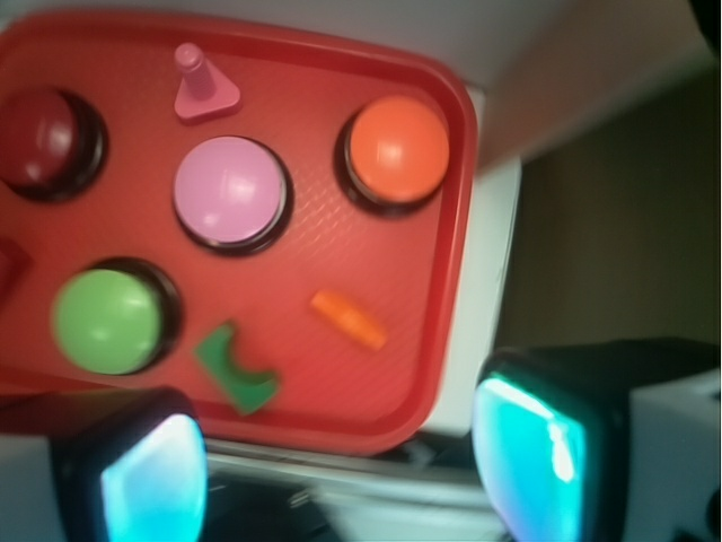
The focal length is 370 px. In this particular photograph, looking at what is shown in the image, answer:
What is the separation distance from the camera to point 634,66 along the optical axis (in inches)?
6.12

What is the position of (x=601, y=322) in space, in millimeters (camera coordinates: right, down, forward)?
(169, 30, 234)

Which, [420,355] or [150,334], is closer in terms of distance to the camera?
[150,334]

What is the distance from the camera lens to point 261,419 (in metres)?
0.276

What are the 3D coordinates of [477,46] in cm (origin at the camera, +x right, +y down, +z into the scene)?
(9.9, -16.9, 26.4)

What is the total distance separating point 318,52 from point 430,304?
0.214 meters

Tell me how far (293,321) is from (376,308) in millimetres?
63

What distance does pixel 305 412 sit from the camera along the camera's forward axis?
284mm

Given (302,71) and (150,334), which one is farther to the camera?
(302,71)

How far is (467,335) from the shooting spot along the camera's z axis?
29.7cm

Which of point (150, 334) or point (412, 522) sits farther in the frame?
point (412, 522)

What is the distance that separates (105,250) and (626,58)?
0.343m

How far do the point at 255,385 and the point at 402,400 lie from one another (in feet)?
0.380

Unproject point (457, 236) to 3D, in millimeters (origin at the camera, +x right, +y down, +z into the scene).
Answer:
(86, -30, 279)

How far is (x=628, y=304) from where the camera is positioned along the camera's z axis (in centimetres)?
21.8

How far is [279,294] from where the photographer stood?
0.919 feet

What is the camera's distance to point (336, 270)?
0.284 m

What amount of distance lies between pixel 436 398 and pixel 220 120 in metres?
0.269

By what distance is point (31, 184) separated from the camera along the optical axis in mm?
251

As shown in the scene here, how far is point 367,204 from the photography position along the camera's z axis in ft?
0.918

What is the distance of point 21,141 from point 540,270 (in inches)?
15.55
